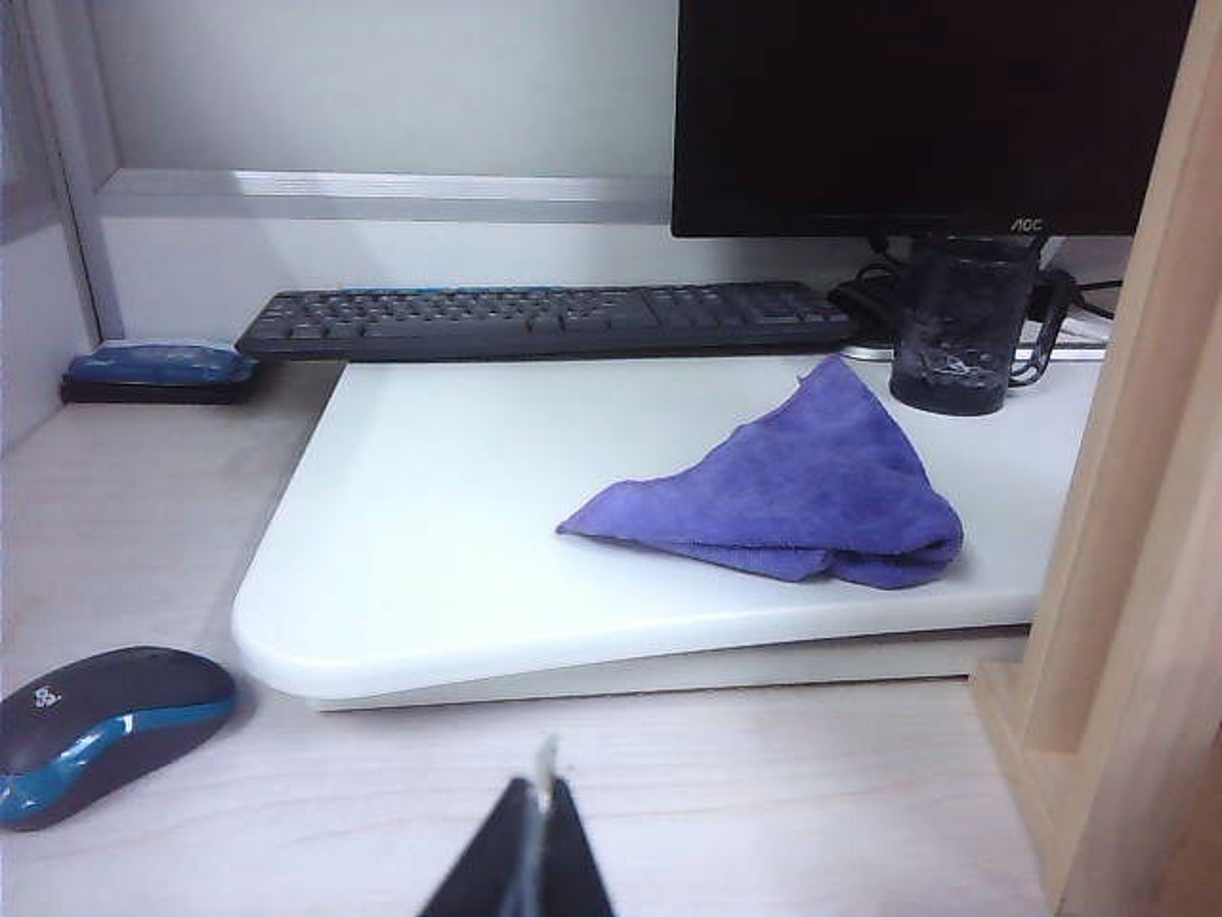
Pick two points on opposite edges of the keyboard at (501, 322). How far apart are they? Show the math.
Real span ~ 43.0 cm
Edges: (248, 326), (848, 317)
Span in the image = sqrt((848 - 248)**2 + (326 - 317)**2) = 600 px
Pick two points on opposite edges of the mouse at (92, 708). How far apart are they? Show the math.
Real span ~ 5.1 cm
Edges: (69, 664), (132, 781)
Span in the image = sqrt((132 - 69)**2 + (781 - 664)**2) = 133 px
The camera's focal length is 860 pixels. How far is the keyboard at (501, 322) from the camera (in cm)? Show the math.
Depth = focal length * real span / span in the image = 860 * 43.0 / 600 = 61.6 cm
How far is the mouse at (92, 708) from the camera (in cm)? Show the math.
Depth = focal length * real span / span in the image = 860 * 5.1 / 133 = 33.0 cm
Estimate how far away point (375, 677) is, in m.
0.315
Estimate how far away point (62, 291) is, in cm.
65.4
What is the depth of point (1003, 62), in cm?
60.4
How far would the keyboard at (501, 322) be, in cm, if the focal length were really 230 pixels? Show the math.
Depth = focal length * real span / span in the image = 230 * 43.0 / 600 = 16.5 cm
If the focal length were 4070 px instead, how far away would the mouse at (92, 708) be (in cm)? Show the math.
Depth = focal length * real span / span in the image = 4070 * 5.1 / 133 = 156.1 cm
